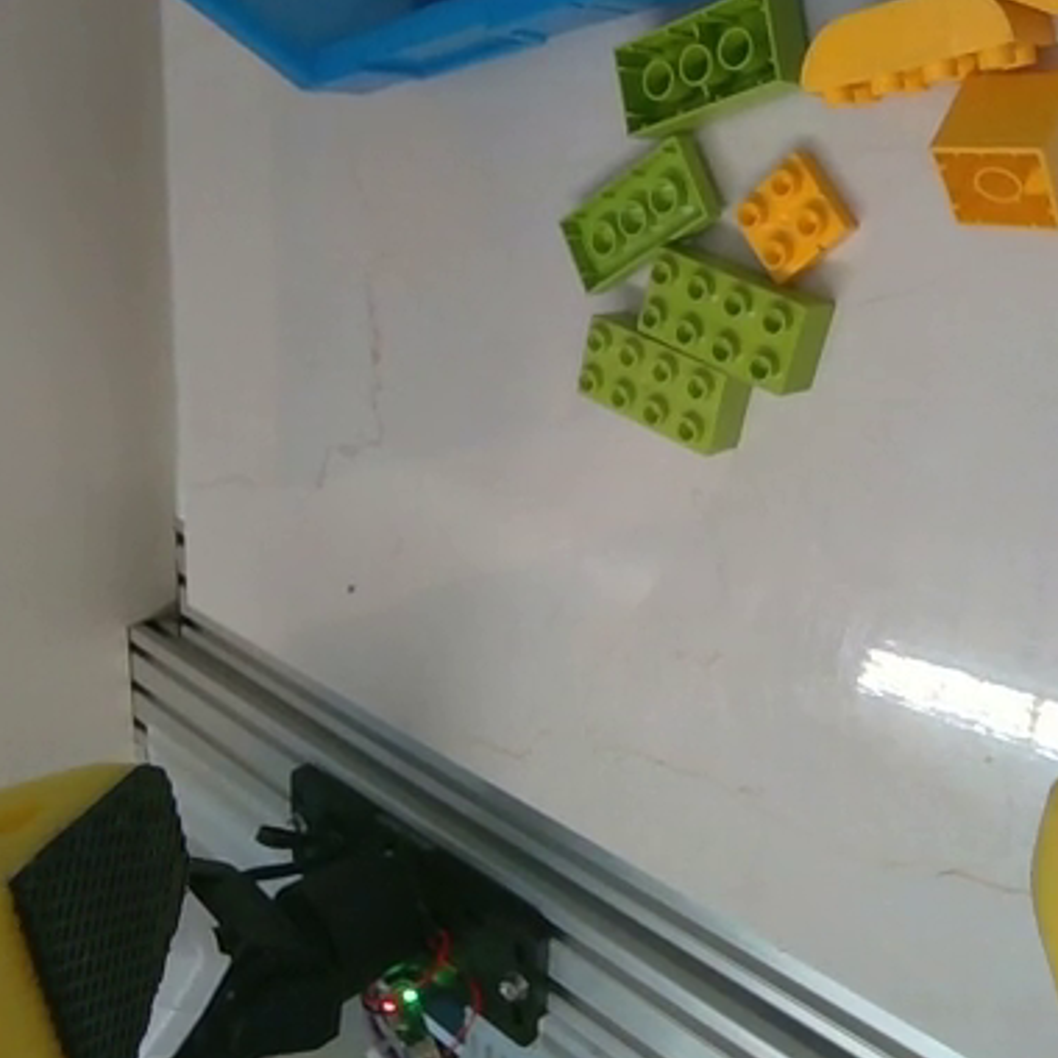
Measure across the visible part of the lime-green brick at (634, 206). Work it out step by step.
True size ≈ 3.0 cm
Edge pixels: (616, 177), (659, 245)
Size in the image = √((659 - 616)² + (245 - 177)²) = 80 px
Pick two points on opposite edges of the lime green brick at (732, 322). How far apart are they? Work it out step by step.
True size ≈ 3.4 cm
Edge pixels: (715, 368), (750, 275)
Size in the image = √((750 - 715)² + (368 - 275)²) = 99 px
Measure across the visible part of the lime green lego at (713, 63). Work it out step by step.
True size ≈ 3.5 cm
Edge pixels: (695, 14), (731, 110)
Size in the image = √((731 - 695)² + (110 - 14)²) = 103 px
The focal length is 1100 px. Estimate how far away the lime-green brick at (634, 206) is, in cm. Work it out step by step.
Distance = focal length × true size / size in the image = 1100 × 3.0 / 80 = 41.2 cm
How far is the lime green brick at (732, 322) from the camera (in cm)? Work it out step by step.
Distance = focal length × true size / size in the image = 1100 × 3.4 / 99 = 37.8 cm
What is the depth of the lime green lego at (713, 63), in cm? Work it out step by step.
Distance = focal length × true size / size in the image = 1100 × 3.5 / 103 = 37.4 cm
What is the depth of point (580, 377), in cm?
41.5
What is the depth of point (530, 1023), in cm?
51.6
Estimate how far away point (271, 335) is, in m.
0.59
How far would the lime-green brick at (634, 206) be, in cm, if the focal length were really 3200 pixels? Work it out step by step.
Distance = focal length × true size / size in the image = 3200 × 3.0 / 80 = 120.0 cm
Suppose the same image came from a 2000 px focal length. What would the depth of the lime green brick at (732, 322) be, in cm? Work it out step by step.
Distance = focal length × true size / size in the image = 2000 × 3.4 / 99 = 68.7 cm
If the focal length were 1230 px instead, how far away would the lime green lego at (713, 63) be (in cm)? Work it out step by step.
Distance = focal length × true size / size in the image = 1230 × 3.5 / 103 = 41.8 cm
